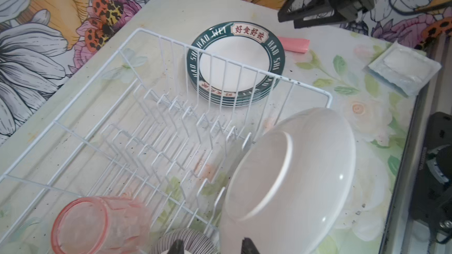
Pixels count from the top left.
Which side of the dish rack @ (142, 129) would you tap to send it away from the middle of the picture, right or left?
[1] right [2] left
Answer: 1
Suppose you trimmed away the left half of the picture. Would most of the dish rack @ (142, 129) remain?
[1] yes [2] no
Answer: 2
